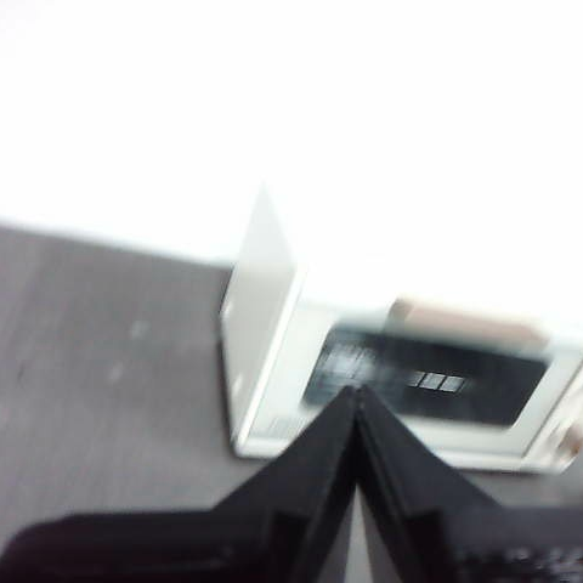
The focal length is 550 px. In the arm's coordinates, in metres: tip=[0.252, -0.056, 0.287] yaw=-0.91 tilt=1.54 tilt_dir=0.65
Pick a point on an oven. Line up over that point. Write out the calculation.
Oven: pixel (419, 378)
Where the gripper would land: below the picture
Offset right in the picture ≈ 0.108 m
Offset up in the picture ≈ 0.305 m
Picture right, in the arm's axes = (cos(yaw), sin(yaw)) = (cos(-0.91), sin(-0.91)) = (0.614, -0.790)
Picture up, in the arm's axes = (-sin(yaw), cos(yaw)) = (0.790, 0.614)
Move = offset right * picture right + offset up * picture up = 0.108 * (0.614, -0.790) + 0.305 * (0.790, 0.614) = (0.307, 0.102) m
Target = tip + move = (0.252, -0.056) + (0.307, 0.102) = (0.559, 0.046) m
Distance to move = sqrt(0.307^2 + 0.102^2) = 0.324 m
Lined up already (within 0.02 m)? 0.324 >= 0.02, so no
